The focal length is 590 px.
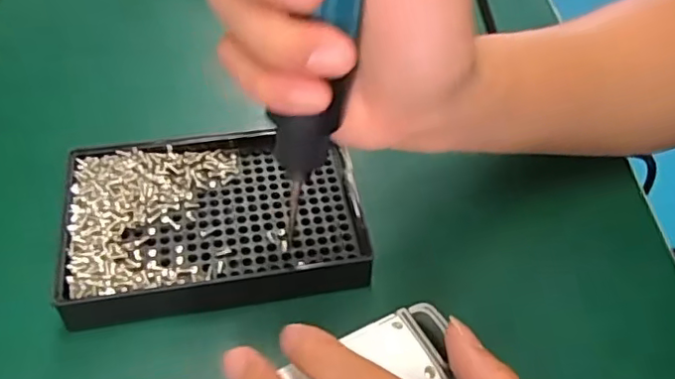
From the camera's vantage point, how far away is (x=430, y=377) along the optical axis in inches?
9.20

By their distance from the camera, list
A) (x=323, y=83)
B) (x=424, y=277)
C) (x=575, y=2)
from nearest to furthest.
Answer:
(x=323, y=83) → (x=424, y=277) → (x=575, y=2)

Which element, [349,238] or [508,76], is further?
[349,238]

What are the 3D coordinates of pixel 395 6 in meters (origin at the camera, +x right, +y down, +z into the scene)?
(0.018, -0.058, 0.188)

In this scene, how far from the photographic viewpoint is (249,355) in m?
0.21

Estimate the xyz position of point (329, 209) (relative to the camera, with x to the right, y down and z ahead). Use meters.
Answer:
(-0.004, 0.010, 0.295)

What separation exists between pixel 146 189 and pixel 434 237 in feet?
0.49

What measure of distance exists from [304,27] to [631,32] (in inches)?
8.07

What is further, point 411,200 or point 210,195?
point 411,200

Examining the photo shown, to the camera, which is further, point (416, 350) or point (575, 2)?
point (575, 2)

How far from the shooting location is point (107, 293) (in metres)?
0.26

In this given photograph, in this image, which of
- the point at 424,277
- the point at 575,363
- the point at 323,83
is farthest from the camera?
the point at 424,277

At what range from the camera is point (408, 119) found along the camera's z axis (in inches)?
8.65

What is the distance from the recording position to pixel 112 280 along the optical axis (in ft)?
0.85

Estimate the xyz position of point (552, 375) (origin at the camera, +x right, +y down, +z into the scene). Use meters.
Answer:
(0.098, 0.085, 0.272)

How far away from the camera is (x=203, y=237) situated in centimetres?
28.1

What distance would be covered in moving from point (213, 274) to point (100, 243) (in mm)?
53

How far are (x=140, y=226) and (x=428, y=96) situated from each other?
15.2 cm

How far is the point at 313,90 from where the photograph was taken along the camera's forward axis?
0.650ft

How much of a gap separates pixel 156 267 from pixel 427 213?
5.71 inches

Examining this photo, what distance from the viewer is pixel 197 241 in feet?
0.92

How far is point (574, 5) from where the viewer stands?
2.17m

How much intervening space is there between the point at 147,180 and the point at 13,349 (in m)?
0.10
